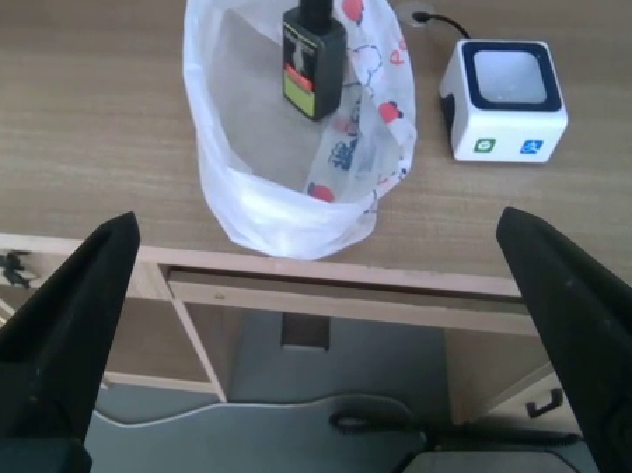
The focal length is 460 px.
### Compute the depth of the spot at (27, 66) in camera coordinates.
I'd say 52.6cm.

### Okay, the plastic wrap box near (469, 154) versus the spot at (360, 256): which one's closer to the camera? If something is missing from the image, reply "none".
none

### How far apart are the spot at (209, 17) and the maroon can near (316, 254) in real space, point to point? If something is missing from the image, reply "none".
none

